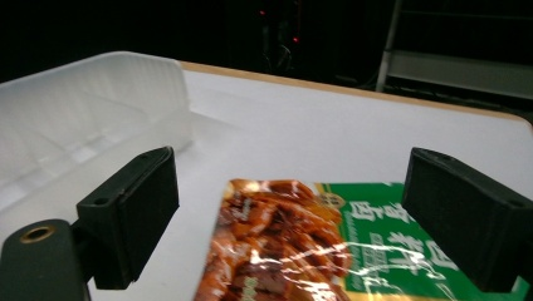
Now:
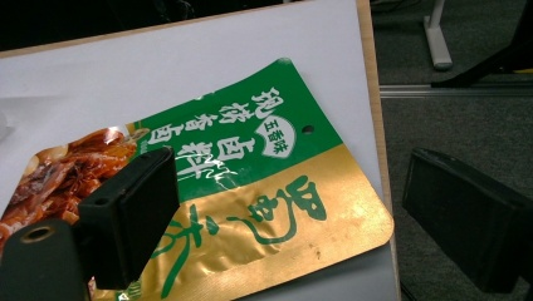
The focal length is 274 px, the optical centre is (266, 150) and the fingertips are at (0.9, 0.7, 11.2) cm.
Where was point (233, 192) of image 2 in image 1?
out of view
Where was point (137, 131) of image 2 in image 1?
[328, 194]
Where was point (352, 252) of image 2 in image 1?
out of view
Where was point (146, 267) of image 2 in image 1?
out of view
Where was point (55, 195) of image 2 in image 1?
[268, 235]
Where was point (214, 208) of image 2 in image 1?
out of view
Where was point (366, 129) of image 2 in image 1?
out of view
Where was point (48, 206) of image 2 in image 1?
[263, 244]
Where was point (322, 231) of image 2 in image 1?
out of view
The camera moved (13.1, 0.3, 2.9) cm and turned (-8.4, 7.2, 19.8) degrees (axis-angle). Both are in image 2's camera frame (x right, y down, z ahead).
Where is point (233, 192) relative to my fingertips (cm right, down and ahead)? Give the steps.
Match in image 1: out of view, so can't triangulate
Estimated depth: about 15.5 cm
Right of the camera = (x - centre x) * depth / focal length = (233 - 266) * 15.5 / 274 = -1.9 cm
Down from the camera = (y - centre y) * depth / focal length = (192 - 150) * 15.5 / 274 = 2.4 cm
Offset = (right, down, depth) - fingertips = (-1.9, 2.4, 15.5) - (0.9, 0.7, 11.2) = (-2.8, 1.7, 4.3) cm
Between the fingers? no
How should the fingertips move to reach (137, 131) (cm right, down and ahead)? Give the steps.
Match in image 1: (328, 194)
Lens distortion: small
With the camera's turn undone = (328, 194) rotated by (8.4, -7.2, -19.8) degrees = (297, 137)
Shift in x = 297 - 137 = 160 px
Pixels from centre = 297 - 266 = 31 px
Depth = (focal length * move right - pixels from centre * move ahead) / shift = (274 * 13.1 - 31 * 2.9) / 160 = (3589.4 - 89.9) / 160 = 3499.5 / 160 = 21.9 cm
Right of the camera = (x - centre x) * depth / focal length = (137 - 266) * 21.9 / 274 = -10.3 cm
Down from the camera = (y - centre y) * depth / focal length = (131 - 150) * 21.9 / 274 = -1.5 cm
Offset = (right, down, depth) - fingertips = (-10.3, -1.5, 21.9) - (0.9, 0.7, 11.2) = (-11.2, -2.2, 10.7) cm
Between the fingers? no
